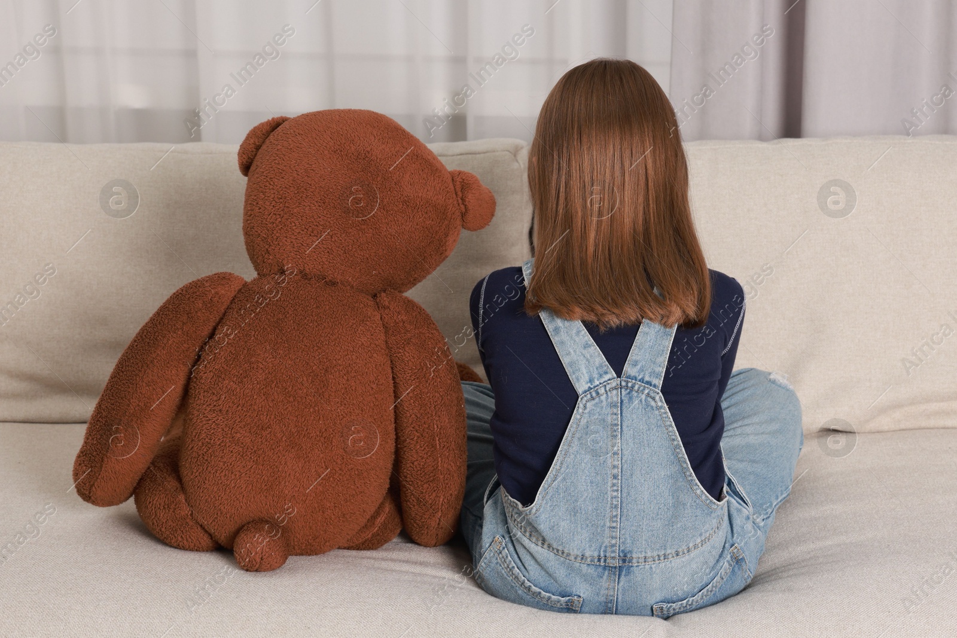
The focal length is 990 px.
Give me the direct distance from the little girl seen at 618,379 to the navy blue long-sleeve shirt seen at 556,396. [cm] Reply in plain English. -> Roughly 7.3 cm in a straight line.
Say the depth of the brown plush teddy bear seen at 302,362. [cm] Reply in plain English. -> Somewhere near 110.7 cm.
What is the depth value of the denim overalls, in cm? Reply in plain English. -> Roughly 110.9 cm.
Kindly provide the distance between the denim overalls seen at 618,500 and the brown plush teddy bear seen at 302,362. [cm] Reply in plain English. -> Looks like 38.7 cm.
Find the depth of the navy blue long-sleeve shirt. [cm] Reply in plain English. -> 112.4 cm or so.
